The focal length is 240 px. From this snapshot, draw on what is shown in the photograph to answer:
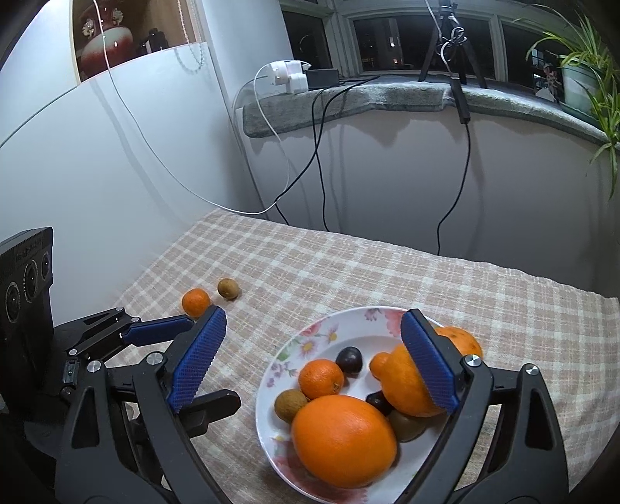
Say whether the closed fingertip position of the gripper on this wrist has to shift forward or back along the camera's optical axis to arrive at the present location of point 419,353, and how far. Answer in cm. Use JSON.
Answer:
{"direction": "back", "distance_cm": 4.1}

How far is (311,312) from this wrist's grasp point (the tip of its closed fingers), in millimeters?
135

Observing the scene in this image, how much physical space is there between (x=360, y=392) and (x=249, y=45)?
2.421ft

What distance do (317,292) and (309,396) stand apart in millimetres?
135

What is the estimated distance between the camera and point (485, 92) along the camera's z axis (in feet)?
0.756

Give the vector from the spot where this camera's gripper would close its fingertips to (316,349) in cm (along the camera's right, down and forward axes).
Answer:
(0.3, 5.7, 7.3)

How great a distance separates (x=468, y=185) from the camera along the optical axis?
332 millimetres

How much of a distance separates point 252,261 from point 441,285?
259 mm

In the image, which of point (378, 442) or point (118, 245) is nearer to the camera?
point (378, 442)

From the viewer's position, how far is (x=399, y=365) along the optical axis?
0.128 metres

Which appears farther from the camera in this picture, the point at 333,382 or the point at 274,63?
the point at 274,63

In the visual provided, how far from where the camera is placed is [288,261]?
1.083ft

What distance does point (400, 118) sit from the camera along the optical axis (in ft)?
1.070

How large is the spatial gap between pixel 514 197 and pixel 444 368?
38.8cm

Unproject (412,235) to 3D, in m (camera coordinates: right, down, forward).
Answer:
(0.206, -0.020, 0.460)

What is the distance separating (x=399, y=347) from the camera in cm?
14.4

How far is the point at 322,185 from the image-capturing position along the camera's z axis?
1.664 feet

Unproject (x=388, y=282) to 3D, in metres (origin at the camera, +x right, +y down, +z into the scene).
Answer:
(0.090, 0.044, 0.269)

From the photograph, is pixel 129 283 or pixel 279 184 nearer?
pixel 129 283

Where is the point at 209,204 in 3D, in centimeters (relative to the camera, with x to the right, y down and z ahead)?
(-23.8, -9.3, 51.3)

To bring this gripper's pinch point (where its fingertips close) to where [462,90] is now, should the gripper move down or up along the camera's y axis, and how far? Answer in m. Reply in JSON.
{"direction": "up", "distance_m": 0.250}

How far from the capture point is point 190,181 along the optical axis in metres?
0.458

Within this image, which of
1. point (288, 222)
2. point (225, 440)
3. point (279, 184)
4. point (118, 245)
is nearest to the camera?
point (225, 440)

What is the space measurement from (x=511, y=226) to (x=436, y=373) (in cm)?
41.0

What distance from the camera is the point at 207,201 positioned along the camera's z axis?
0.503 m

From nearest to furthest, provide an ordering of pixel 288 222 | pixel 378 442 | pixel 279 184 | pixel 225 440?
pixel 378 442 → pixel 225 440 → pixel 279 184 → pixel 288 222

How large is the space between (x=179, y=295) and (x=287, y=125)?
1.219ft
